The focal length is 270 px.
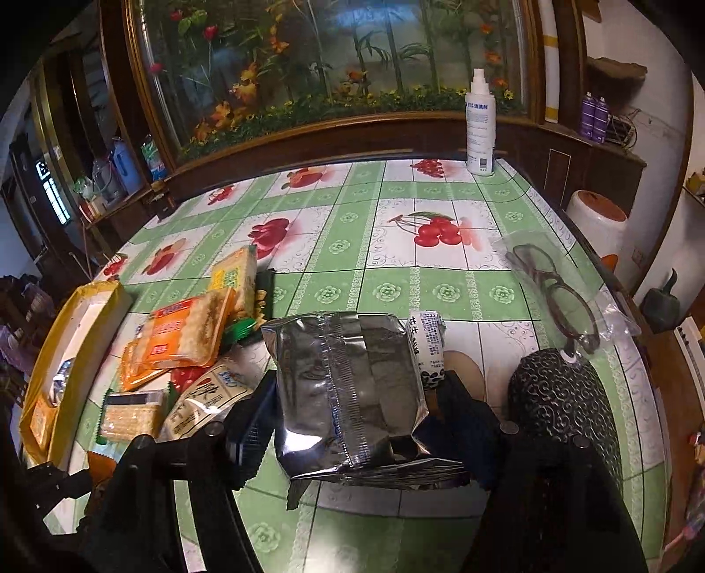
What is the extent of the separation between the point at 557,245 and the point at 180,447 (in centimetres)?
28.5

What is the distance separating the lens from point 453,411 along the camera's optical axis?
8.9 cm

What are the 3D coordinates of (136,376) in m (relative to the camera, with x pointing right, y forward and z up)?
(-0.210, 0.184, -0.068)

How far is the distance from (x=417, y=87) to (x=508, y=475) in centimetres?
123.0

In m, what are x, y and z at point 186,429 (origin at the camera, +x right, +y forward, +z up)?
(-0.098, 0.118, -0.071)

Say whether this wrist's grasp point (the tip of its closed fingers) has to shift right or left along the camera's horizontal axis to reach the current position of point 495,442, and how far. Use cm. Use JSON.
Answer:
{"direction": "right", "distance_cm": 4.0}

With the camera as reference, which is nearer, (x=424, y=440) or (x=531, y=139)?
(x=424, y=440)

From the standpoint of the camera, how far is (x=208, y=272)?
290 millimetres

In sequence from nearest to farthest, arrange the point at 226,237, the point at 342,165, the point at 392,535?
the point at 392,535 < the point at 226,237 < the point at 342,165

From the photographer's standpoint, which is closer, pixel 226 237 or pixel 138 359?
pixel 138 359

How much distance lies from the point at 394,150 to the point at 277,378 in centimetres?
112.4

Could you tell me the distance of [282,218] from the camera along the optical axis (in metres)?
0.34

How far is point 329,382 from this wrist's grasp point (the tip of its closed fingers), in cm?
3.5

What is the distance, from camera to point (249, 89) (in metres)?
0.82

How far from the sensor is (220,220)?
387 millimetres

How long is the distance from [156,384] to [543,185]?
139.7 cm

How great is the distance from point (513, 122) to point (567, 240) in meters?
1.00

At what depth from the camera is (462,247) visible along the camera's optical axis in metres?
0.25

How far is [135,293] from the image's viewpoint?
30.1 centimetres

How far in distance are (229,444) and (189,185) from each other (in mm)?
1538

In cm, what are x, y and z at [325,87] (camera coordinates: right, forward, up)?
(-14.5, 86.7, 90.8)

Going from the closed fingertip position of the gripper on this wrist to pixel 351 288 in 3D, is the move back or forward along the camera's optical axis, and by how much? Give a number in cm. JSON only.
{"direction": "forward", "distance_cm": 10.2}

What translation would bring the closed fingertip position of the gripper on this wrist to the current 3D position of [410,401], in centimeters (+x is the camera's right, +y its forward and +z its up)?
(1.7, -3.7, 0.1)

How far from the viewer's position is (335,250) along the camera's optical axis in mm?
273

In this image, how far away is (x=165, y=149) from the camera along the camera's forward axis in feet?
3.22

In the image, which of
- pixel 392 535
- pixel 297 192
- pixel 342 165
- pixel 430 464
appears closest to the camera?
pixel 430 464

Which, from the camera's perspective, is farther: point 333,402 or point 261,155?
point 261,155
